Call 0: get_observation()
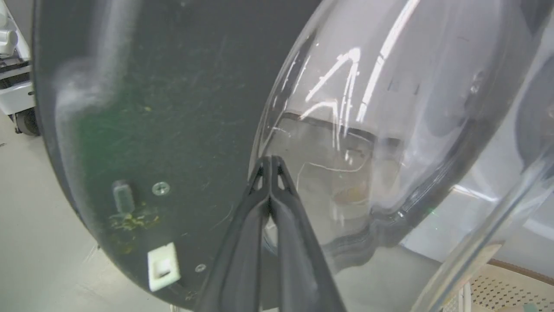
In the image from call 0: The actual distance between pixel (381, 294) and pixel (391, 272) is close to 6.6 cm.
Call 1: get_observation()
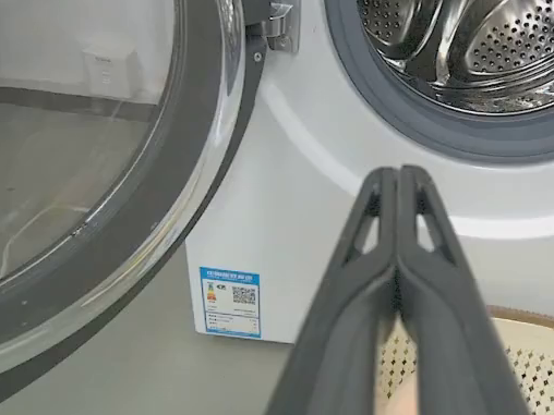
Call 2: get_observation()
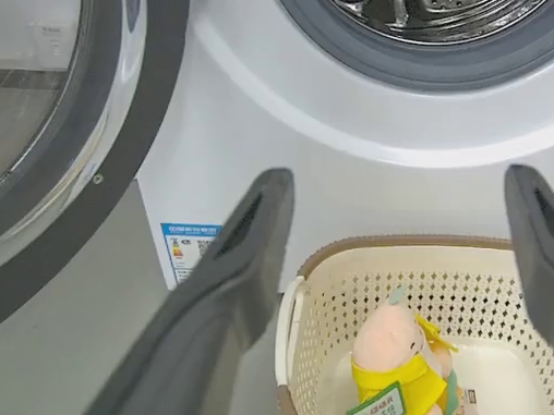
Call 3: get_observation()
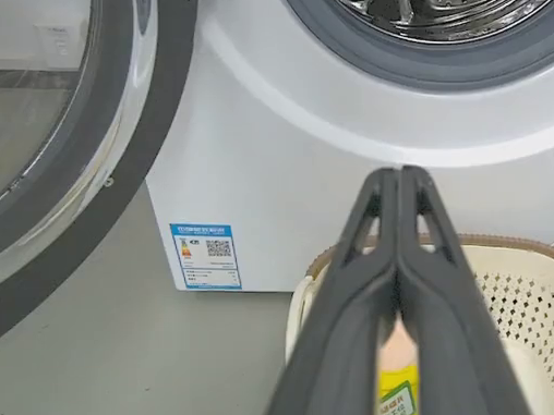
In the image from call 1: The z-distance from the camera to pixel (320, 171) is 53.2 cm.
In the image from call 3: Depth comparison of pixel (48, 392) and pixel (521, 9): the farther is pixel (48, 392).
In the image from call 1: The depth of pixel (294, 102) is 51.5 cm.
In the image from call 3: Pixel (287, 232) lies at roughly 62.7 cm from the camera.
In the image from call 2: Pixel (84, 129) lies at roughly 35.3 cm from the camera.
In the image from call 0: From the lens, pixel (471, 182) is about 38.1 cm away.
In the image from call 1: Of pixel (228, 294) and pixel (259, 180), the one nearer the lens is pixel (259, 180).
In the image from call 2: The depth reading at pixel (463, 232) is 58.1 cm.
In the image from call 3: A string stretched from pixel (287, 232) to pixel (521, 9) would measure 35.0 cm.
